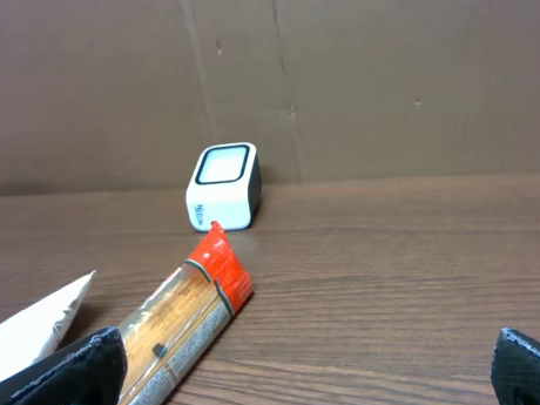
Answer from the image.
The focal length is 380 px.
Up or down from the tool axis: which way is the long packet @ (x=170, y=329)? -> down
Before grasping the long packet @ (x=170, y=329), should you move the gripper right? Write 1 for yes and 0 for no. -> 0
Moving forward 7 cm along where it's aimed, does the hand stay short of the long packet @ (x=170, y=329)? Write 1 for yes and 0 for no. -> 1
